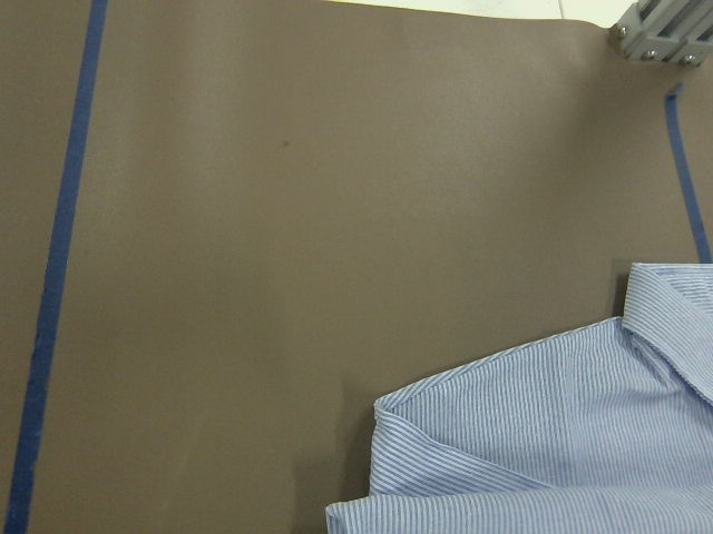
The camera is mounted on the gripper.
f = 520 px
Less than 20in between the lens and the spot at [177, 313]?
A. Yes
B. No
A. Yes
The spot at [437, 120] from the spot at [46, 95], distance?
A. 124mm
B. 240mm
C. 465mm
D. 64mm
B. 240mm
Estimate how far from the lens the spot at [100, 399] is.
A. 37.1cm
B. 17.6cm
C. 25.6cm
C. 25.6cm
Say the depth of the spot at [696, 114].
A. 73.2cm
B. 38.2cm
B. 38.2cm
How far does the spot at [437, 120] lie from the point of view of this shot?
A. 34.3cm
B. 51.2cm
A. 34.3cm
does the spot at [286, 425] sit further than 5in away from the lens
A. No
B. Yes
B. Yes
